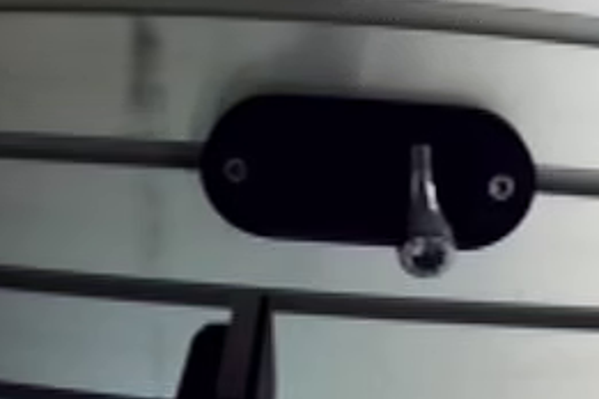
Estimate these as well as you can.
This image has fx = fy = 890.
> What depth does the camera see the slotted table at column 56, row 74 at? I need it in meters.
0.273 m
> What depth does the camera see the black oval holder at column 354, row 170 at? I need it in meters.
0.267 m
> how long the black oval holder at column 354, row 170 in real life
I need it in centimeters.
10.4 cm
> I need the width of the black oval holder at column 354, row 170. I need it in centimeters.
4.4 cm
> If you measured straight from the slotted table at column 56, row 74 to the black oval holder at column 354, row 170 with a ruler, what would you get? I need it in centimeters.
10.1 cm
